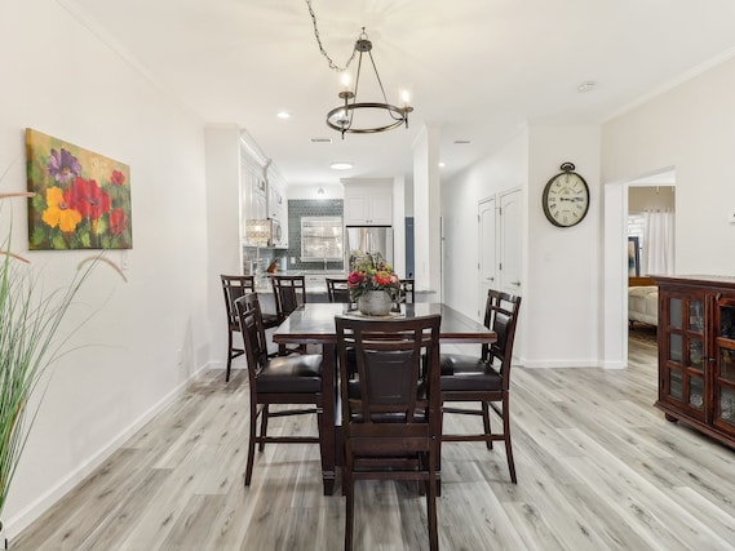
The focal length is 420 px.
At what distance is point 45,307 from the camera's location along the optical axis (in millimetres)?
1988

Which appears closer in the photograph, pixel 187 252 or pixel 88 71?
pixel 88 71

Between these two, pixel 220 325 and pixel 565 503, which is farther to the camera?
pixel 220 325

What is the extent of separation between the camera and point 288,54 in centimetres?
287

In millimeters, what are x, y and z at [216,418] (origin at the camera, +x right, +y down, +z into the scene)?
(-1184, 1118, 3213)

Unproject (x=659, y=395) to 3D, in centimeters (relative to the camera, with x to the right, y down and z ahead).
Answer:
(225, 93, 333)

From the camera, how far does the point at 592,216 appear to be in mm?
4593

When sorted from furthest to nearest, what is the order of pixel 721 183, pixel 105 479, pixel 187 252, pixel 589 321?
pixel 589 321 → pixel 187 252 → pixel 721 183 → pixel 105 479

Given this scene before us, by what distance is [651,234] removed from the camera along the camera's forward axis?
26.3 ft

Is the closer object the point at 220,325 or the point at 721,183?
the point at 721,183

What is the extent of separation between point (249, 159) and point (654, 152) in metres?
4.23

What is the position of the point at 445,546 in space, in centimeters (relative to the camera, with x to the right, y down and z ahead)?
(33, 118, 184)

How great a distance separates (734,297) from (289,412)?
2.80 m

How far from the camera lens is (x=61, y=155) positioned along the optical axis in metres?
2.12

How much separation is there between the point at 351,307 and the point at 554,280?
272 centimetres

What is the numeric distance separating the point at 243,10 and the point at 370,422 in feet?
7.64

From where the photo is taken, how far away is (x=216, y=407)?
345 cm

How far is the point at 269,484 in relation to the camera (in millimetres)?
2324

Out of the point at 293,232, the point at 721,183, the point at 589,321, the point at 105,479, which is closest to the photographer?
the point at 105,479

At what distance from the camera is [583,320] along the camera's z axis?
4.68m

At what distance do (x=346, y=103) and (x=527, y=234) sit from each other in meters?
2.85

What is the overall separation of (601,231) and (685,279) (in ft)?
5.49

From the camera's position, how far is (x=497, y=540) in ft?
6.21
